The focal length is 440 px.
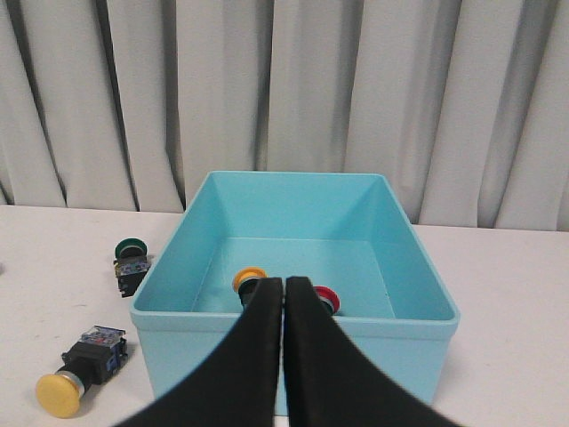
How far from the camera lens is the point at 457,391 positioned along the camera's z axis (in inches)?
14.96

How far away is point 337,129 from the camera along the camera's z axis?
64.4 cm

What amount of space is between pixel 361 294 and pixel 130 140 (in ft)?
1.295

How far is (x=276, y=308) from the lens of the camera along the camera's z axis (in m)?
0.094

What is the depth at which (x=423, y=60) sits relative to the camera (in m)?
0.578

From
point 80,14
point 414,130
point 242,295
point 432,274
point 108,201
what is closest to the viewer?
point 432,274

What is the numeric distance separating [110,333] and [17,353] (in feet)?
0.315

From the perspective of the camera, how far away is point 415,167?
66.0 centimetres

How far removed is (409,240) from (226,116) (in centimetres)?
31.3

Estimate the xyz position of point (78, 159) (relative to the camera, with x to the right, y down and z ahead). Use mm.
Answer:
(-306, -66, 666)

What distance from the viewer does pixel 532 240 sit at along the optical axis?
0.638m

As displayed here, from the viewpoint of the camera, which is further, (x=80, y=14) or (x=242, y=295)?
(x=80, y=14)

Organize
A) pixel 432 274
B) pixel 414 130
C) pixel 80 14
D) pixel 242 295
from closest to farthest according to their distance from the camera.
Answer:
pixel 432 274
pixel 242 295
pixel 80 14
pixel 414 130

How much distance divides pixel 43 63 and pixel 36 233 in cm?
23.7

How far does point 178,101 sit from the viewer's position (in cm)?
61.7

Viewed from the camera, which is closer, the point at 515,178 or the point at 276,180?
the point at 276,180

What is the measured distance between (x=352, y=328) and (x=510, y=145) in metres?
0.459

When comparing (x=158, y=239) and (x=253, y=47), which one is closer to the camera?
(x=253, y=47)

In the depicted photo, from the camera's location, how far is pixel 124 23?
556 millimetres

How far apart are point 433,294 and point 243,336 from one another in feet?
1.005

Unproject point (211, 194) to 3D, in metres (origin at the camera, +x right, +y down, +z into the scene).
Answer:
(-0.092, -0.011, 0.570)

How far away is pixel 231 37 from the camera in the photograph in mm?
568

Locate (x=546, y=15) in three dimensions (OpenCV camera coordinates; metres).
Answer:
(0.333, -0.236, 0.554)
